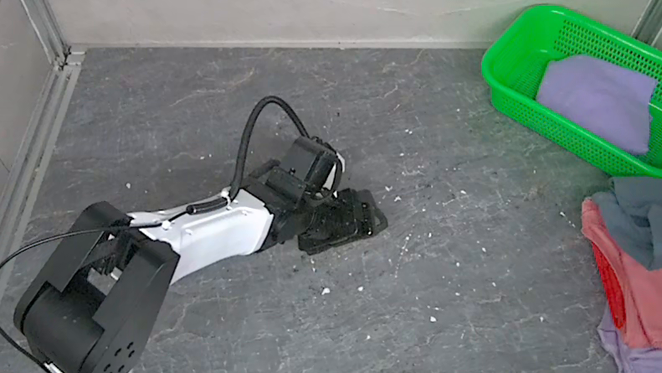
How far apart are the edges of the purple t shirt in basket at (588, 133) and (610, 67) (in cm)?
15.8
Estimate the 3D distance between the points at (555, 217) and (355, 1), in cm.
52.9
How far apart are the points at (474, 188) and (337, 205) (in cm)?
30.5
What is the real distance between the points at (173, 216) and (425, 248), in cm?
51.8
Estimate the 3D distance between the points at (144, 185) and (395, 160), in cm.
43.0
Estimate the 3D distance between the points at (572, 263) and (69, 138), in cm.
86.9
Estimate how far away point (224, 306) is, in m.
0.895
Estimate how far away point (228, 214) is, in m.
0.617
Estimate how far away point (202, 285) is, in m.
0.920
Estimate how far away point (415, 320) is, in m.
0.887
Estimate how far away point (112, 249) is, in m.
0.531
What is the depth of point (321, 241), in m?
0.834
